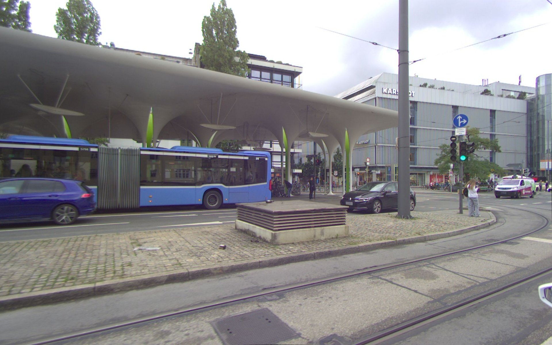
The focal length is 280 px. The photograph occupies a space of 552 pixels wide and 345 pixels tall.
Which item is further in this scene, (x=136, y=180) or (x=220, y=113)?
(x=220, y=113)

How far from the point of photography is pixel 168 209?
43.5 ft

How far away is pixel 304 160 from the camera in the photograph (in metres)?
73.2

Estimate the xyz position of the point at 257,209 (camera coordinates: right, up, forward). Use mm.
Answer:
(-471, -744, 6351)

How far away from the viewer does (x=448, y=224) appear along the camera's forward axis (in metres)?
8.34

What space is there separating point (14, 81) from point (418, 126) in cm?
6282

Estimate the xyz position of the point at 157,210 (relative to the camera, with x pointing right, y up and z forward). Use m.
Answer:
(-5.23, -1.51, 12.27)

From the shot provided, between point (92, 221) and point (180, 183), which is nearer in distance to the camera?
point (92, 221)

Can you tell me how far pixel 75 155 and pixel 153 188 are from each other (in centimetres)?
412

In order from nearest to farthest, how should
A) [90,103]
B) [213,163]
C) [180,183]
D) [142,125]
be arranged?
[180,183] → [213,163] → [142,125] → [90,103]

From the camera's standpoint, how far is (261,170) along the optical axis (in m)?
15.9

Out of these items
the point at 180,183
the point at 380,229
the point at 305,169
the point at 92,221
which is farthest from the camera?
the point at 305,169

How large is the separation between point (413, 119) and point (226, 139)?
42.0 m

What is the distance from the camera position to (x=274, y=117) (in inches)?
974

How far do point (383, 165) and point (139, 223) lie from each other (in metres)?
56.3

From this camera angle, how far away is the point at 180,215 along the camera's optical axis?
34.9 feet

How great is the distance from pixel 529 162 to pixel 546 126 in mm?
9819

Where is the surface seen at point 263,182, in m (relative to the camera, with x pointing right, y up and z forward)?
(-0.83, -0.42, 15.75)

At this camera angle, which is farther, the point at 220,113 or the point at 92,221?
the point at 220,113

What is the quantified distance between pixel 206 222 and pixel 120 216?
12.1ft

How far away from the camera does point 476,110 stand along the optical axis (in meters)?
64.8

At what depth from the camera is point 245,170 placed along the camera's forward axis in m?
16.0

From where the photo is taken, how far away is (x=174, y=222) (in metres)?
8.73
